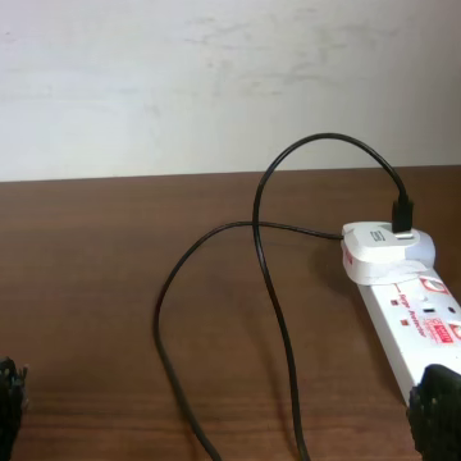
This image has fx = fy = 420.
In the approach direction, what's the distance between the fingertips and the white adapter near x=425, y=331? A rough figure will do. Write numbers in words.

One hundred sixty-eight millimetres.

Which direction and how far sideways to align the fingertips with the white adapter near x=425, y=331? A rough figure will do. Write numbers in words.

Right one hundred forty-four millimetres.

